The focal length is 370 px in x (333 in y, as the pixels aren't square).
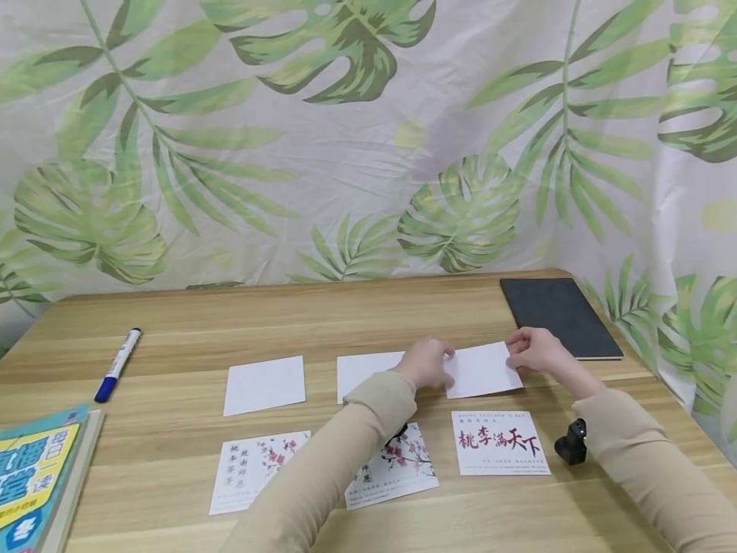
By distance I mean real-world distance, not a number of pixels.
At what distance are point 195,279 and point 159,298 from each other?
0.074 m

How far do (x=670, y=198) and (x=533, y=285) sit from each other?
0.295m

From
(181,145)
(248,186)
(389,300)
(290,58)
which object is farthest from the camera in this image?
(389,300)

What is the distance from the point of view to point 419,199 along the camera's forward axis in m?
0.662

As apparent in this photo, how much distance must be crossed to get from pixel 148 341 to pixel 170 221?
22.3 cm

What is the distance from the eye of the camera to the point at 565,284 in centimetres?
72.1

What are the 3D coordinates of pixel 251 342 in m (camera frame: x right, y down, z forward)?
(-0.191, 0.120, 0.626)

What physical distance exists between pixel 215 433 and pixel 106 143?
1.549 feet

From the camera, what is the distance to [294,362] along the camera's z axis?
23.17 inches

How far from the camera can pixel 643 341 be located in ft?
1.934

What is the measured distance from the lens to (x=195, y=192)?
0.621 m

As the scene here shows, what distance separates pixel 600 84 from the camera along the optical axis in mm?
535

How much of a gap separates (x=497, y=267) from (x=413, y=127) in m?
0.353

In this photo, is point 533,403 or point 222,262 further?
point 222,262

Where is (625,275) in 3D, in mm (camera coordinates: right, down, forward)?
(454, -2, 628)

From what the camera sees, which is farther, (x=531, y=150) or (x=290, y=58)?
(x=531, y=150)

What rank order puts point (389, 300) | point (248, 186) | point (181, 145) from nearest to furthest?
point (181, 145)
point (248, 186)
point (389, 300)

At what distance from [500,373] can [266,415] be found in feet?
1.105

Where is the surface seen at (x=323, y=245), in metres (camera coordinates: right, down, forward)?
(-0.082, -0.065, 0.705)

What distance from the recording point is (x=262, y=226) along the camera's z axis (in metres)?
0.682

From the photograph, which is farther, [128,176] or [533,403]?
[128,176]

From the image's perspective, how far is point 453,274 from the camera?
761 millimetres

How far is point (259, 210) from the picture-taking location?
0.662m
